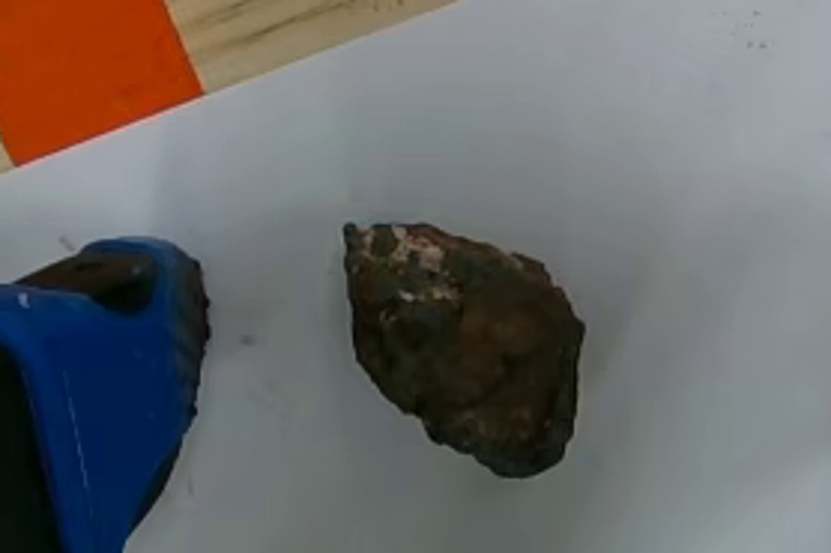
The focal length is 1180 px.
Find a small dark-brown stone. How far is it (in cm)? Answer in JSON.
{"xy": [470, 336], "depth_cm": 10.0}
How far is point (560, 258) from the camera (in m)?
0.118
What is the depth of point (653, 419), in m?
0.125
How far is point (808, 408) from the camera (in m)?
0.124
